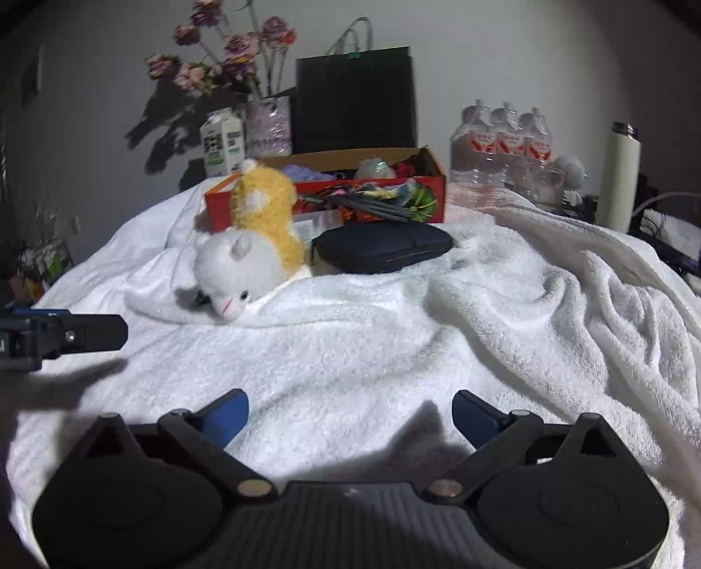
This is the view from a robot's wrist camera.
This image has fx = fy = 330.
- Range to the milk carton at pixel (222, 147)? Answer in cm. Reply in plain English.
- That's 60.6 centimeters.
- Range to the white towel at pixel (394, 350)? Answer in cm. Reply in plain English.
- That's 20.3 centimeters.
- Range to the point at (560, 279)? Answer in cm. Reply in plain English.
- That's 24.8 centimeters.
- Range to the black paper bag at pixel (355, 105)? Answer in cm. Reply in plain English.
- That's 55.5 centimeters.
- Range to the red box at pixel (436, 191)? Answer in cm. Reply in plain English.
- That's 36.7 centimeters.
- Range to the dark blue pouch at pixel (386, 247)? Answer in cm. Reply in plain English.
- That's 26.8 centimeters.
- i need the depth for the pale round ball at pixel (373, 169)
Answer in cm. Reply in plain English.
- Around 44.0 centimeters.
